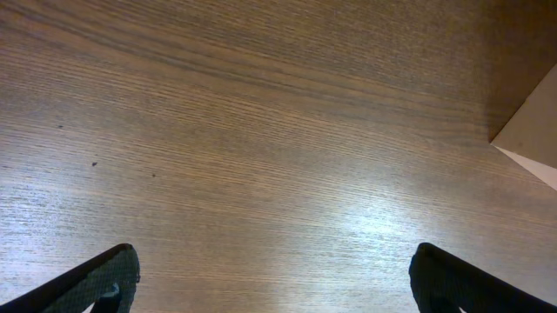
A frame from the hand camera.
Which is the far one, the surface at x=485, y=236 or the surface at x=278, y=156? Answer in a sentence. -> I think the surface at x=485, y=236.
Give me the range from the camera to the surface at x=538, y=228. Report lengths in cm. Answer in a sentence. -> It's roughly 30.8 cm from the lens.
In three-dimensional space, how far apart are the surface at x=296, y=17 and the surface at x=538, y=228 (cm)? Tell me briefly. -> Estimated: 34.5 cm.
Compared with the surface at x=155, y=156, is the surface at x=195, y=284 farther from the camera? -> yes
